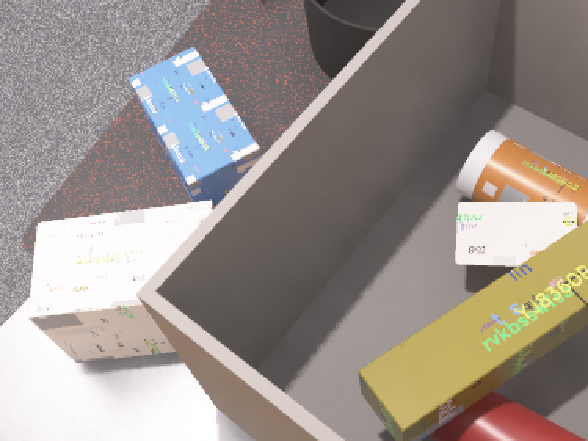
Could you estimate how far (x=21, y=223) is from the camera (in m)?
1.60

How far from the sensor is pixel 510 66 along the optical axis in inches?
26.27

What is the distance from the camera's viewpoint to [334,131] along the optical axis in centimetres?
48.8

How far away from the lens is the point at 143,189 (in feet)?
2.31

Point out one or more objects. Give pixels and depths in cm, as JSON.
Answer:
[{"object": "box", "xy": [502, 330], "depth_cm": 49.7}]

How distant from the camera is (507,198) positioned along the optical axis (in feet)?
1.99

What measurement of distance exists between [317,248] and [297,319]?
3.04 inches

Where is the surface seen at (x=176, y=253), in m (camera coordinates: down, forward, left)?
(0.018, 0.419, 0.064)

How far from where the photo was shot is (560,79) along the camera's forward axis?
0.64 metres

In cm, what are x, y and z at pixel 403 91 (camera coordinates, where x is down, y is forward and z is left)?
(-9.1, 54.8, -7.8)

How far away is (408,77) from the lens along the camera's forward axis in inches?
21.30

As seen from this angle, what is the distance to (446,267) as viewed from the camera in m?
0.63
